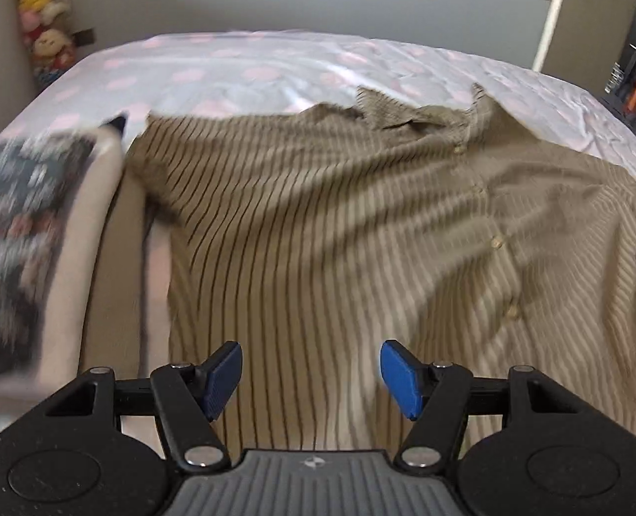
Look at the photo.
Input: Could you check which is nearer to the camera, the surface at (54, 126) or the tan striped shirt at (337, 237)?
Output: The tan striped shirt at (337, 237)
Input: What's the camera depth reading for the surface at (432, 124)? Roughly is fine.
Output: 55 cm
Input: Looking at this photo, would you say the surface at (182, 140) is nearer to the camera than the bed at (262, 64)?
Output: Yep
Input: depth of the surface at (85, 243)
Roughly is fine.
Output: 27 cm
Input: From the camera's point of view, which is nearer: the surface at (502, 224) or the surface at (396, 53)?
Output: The surface at (502, 224)
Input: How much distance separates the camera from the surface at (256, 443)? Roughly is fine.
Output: 25 cm
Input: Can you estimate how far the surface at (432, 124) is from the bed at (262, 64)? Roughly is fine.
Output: 38 cm
